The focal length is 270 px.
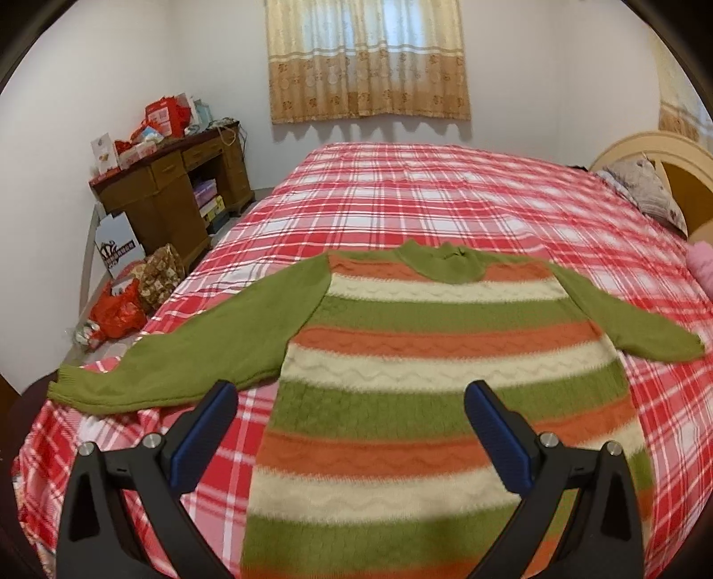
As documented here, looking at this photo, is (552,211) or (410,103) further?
(410,103)

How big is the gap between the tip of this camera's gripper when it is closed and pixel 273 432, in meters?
0.111

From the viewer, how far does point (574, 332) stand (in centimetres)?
25.0

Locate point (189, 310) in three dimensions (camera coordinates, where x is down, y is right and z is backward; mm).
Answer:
(9, -218, -331)

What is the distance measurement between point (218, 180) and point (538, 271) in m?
2.095

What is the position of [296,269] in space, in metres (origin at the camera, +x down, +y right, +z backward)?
(-0.044, -0.068, -0.354)

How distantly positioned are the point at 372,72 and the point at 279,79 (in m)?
0.684

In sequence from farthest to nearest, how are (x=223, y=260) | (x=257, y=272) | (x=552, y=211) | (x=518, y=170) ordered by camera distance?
(x=518, y=170) > (x=552, y=211) > (x=223, y=260) > (x=257, y=272)

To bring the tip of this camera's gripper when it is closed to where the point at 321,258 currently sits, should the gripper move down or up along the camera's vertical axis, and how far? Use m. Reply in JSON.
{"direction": "up", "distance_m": 0.096}

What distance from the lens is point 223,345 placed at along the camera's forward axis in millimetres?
270

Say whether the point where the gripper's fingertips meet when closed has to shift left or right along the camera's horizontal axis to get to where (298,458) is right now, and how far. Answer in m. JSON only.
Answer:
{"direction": "left", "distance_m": 0.038}

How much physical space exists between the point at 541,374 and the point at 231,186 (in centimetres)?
215.3

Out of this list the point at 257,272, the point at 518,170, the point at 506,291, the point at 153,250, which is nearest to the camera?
the point at 506,291

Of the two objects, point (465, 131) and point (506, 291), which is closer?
point (506, 291)

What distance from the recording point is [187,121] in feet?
4.838

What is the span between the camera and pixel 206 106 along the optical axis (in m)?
1.589

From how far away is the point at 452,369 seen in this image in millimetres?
241

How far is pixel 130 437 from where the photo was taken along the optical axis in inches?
7.46

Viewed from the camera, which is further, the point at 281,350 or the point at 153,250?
the point at 153,250

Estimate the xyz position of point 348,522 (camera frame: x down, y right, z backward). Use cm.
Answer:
(15.8, 0.1, -15.0)

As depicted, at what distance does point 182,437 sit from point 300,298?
0.830 ft

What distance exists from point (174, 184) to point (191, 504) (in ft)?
5.177

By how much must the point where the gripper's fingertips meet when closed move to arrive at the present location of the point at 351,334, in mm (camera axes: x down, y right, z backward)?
(-3, 4, -148)

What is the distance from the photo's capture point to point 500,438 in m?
0.072

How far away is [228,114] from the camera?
1.699m

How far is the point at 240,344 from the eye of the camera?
10.63 inches

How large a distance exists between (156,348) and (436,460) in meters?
0.323
